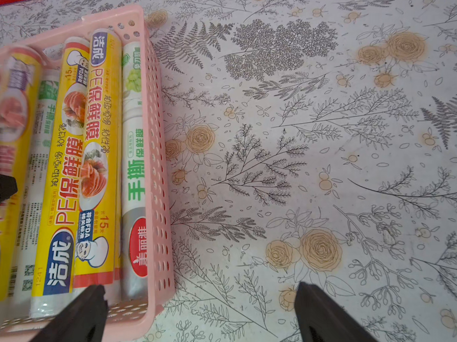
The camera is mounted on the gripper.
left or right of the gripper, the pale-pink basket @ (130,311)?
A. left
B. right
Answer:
A.
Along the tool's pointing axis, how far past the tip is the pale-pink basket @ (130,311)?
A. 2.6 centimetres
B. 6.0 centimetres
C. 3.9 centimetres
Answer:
B.
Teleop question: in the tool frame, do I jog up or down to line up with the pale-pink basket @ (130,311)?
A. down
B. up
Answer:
A.
